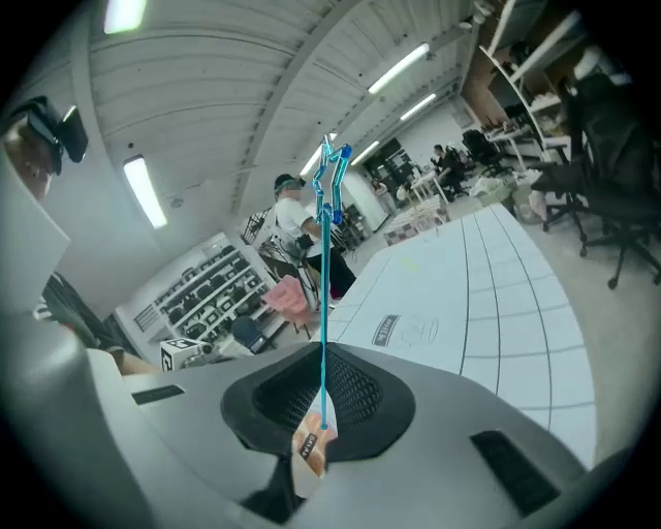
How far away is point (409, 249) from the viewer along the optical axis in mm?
595

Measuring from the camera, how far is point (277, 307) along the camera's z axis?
2220 mm

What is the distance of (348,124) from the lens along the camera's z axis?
2.79 metres

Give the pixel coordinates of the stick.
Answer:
(323, 290)

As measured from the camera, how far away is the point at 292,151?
2.89 m

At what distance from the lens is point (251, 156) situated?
83.45 inches

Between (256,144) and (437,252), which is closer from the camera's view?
(437,252)

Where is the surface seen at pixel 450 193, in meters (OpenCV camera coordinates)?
(2.858, -1.662, 2.936)

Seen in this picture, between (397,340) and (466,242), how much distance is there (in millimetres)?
354

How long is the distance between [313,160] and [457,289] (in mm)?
3610

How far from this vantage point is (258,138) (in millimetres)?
1842

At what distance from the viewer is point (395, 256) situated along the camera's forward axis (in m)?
0.63

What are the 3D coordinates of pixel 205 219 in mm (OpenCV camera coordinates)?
(-2661, -979, 2813)

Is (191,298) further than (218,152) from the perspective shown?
Yes

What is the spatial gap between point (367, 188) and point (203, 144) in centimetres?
470.4

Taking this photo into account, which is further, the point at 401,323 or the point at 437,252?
the point at 437,252

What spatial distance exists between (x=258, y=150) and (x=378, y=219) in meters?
4.32

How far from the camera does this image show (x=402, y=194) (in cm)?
153.8
